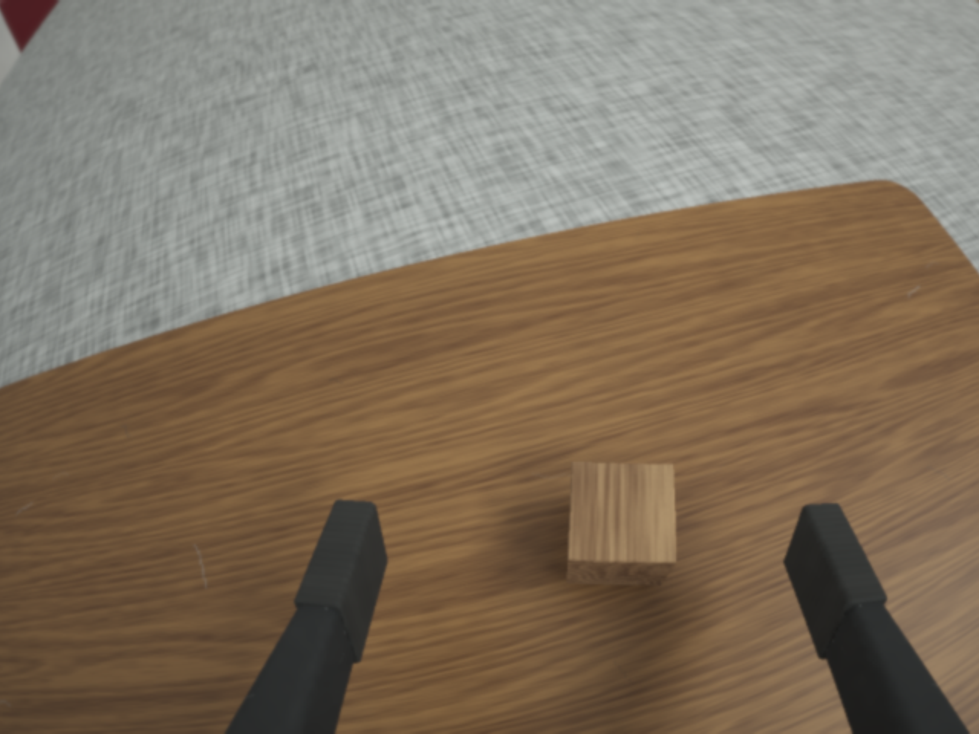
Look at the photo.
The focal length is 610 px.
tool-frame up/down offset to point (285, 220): 4 centimetres up
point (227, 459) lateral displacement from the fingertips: 12 centimetres to the left
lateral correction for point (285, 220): 13 centimetres to the left
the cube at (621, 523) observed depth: 14 centimetres
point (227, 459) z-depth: 18 centimetres
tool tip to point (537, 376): 8 centimetres
